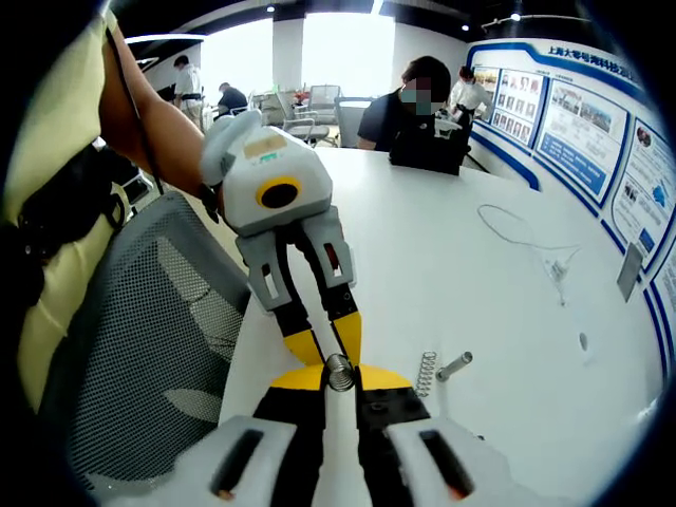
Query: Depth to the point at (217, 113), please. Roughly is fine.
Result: 101 inches
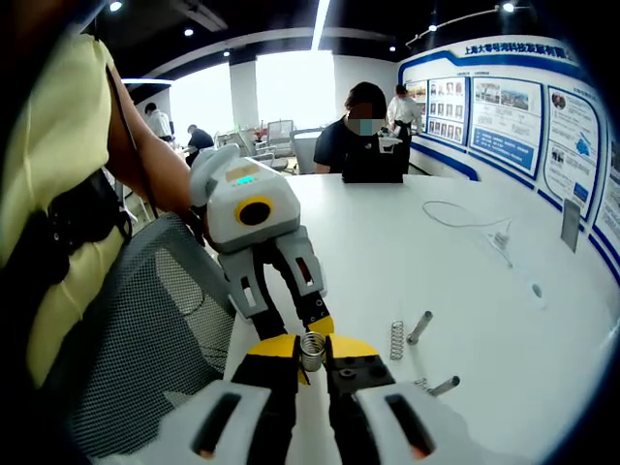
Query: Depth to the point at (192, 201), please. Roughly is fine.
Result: 6 inches
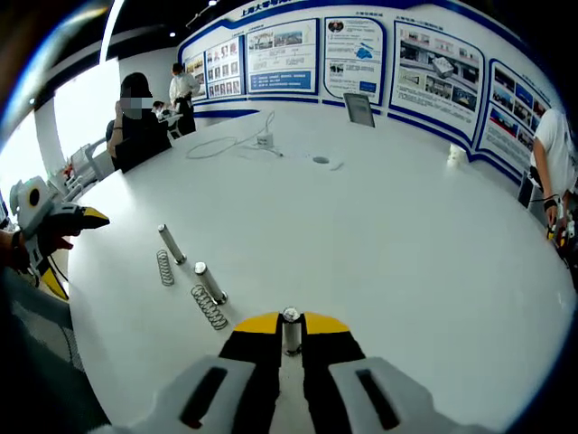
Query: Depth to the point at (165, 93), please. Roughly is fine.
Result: 110 inches
